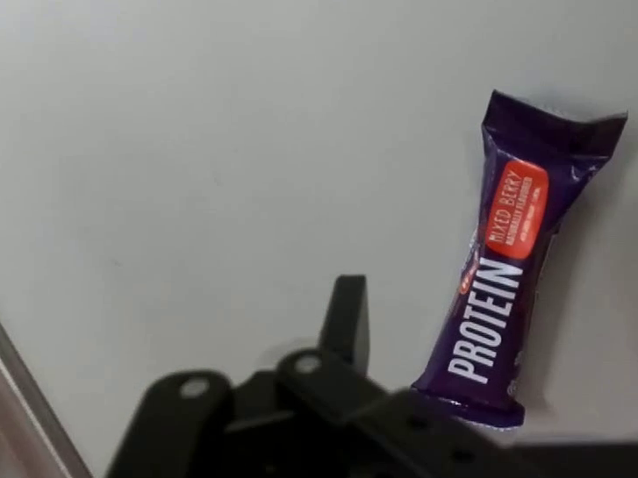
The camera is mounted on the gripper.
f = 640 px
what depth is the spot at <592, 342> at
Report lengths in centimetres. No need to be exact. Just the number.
26
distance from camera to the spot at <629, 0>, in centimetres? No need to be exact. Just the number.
22
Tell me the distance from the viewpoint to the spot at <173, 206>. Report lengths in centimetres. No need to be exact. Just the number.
28
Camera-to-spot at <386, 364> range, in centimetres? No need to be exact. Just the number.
29
